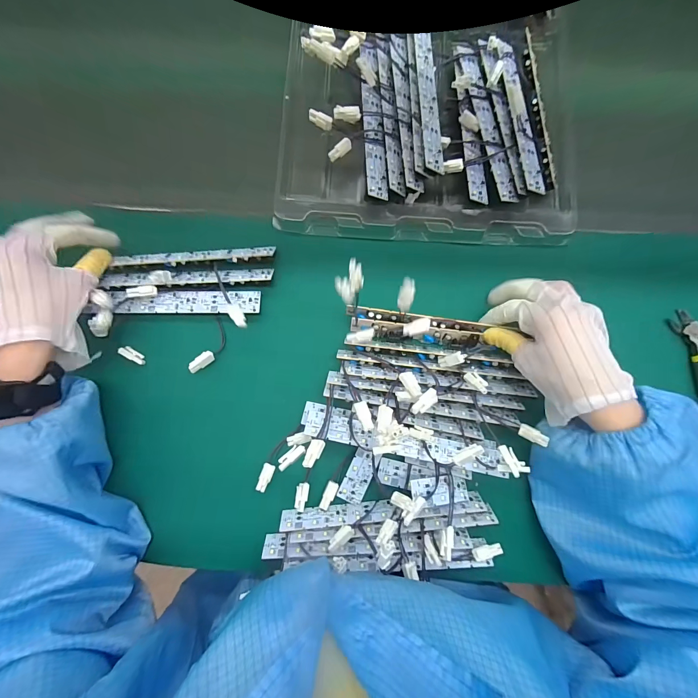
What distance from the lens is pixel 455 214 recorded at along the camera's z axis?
0.346m

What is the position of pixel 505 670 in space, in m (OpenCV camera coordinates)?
(0.094, 0.193, 0.197)

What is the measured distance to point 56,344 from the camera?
0.879ft

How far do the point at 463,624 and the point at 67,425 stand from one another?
321 millimetres

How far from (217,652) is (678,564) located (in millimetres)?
324

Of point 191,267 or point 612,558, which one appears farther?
point 191,267

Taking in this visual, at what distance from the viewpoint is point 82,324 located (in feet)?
1.005

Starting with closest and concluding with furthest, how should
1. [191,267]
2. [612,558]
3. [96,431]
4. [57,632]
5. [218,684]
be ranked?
[218,684], [57,632], [612,558], [96,431], [191,267]

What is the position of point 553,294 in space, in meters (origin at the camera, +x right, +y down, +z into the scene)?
(0.176, -0.047, 0.282)

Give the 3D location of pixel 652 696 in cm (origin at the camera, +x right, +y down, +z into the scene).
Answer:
(19.4, 22.2, 21.0)

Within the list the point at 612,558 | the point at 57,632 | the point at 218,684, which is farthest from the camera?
the point at 612,558

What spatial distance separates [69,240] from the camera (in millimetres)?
298

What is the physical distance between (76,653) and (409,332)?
1.152 ft

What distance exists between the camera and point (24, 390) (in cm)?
25.8

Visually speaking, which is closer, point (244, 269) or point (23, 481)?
point (23, 481)

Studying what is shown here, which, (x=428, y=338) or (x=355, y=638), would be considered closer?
(x=355, y=638)

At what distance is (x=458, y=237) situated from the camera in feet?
1.146

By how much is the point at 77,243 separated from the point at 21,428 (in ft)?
0.552

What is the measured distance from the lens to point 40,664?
0.222m

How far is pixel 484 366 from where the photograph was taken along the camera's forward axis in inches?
13.01

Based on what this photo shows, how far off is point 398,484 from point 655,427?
20.5cm

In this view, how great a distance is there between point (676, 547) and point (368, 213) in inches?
15.57

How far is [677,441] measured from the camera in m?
0.230
